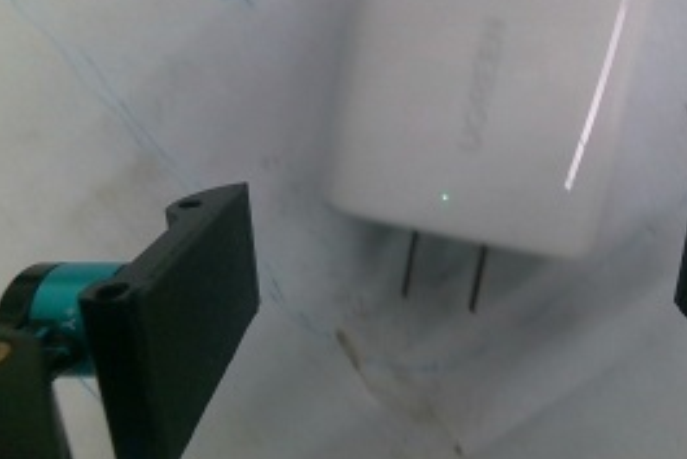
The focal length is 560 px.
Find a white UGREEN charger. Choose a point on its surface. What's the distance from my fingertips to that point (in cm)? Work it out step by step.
Where the fingertips would meet: pixel (468, 242), depth ≈ 11.2 cm
White UGREEN charger: pixel (499, 19), depth ≈ 8.3 cm
Forward = object depth - fingertip depth = 8.3 - 11.2 = -2.9 cm
Right of the fingertips ≈ 0.2 cm
Down from the fingertips ≈ -3.5 cm
Distance = √(forward² + right² + down²) = √((-2.9)² + 0.2² + (-3.5)²) = 4.5 cm
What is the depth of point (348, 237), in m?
0.12
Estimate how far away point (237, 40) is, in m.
0.12
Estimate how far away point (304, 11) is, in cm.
11.4
